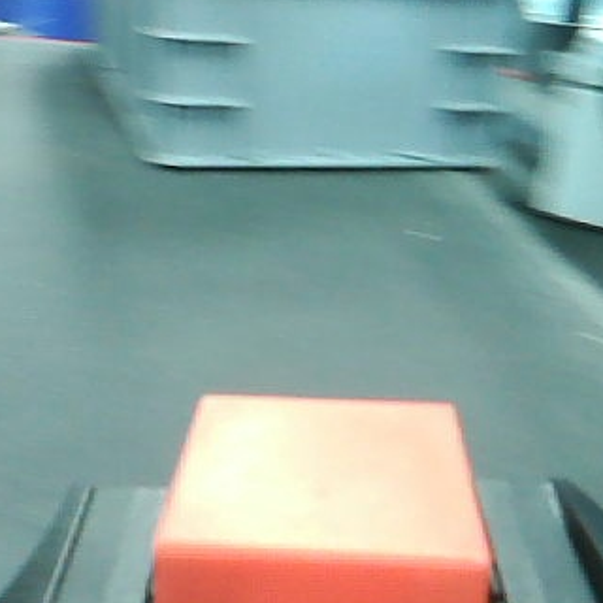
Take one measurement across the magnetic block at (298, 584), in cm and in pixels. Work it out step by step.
Physical size ≈ 3.2 cm
Opposite edges: (153, 584), (492, 584)
Size in the image = 492 − 153 = 339 px
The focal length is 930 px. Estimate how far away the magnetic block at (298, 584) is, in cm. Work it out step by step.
Distance from the camera = focal length × physical size ÷ size in the image = 930 × 3.2 ÷ 339 = 8.8 cm
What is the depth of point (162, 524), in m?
0.092
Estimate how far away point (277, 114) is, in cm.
95.2
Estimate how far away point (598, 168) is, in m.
0.894
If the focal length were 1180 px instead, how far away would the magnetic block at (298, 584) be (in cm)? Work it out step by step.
Distance from the camera = focal length × physical size ÷ size in the image = 1180 × 3.2 ÷ 339 = 11.1 cm
